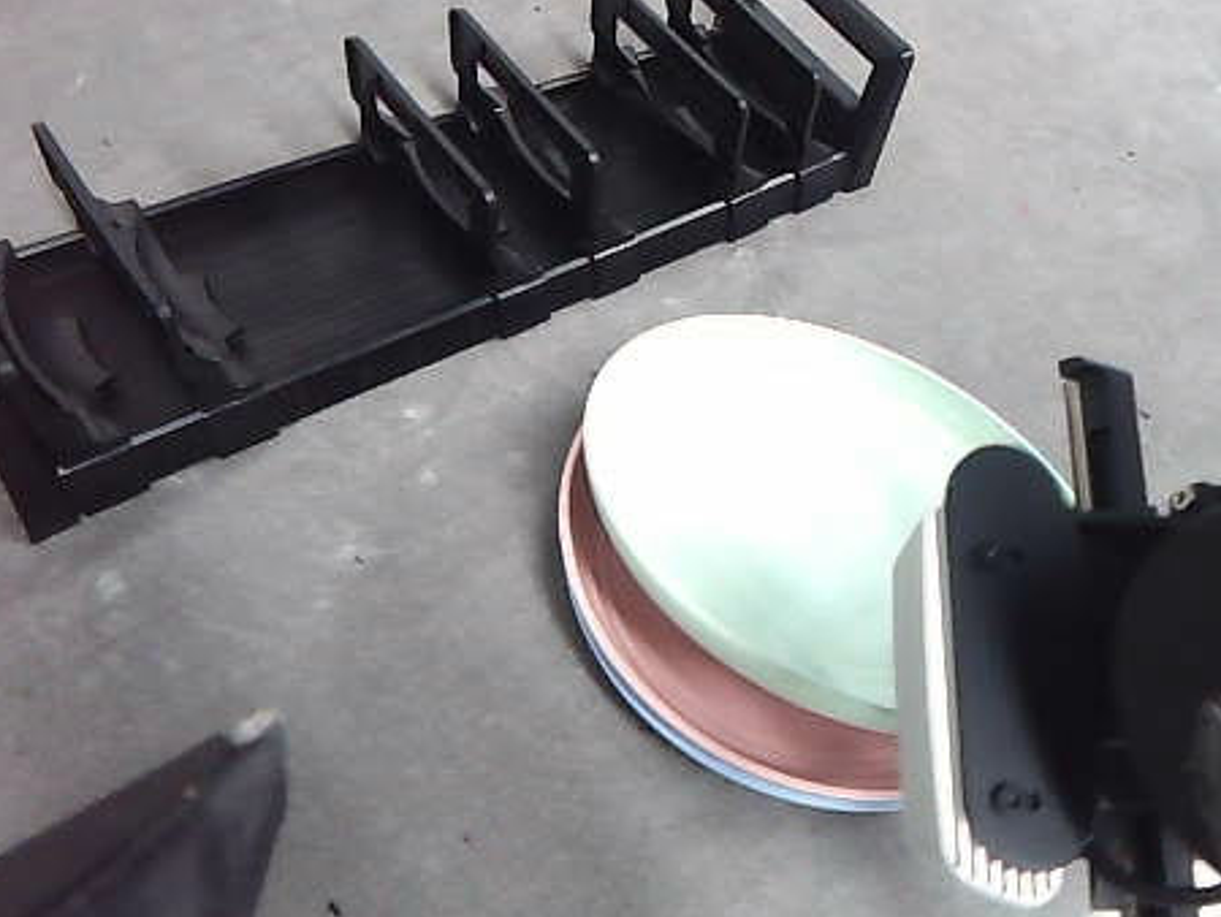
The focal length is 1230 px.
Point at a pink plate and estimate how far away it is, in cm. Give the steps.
Pixel: (758, 739)
Edges: (560, 529), (856, 809)
Span in the image = √((856 - 560)² + (809 - 529)²) = 407 px
Physical span ≈ 13.9 cm
Depth = focal length · physical span / span in the image = 1230 · 13.9 / 407 = 42.0 cm
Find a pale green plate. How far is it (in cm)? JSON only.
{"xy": [769, 454], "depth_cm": 46.7}
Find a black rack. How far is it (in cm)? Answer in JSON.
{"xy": [123, 351], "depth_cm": 46.8}
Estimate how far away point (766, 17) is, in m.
0.629
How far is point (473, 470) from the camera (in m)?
0.478
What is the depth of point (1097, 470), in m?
0.260
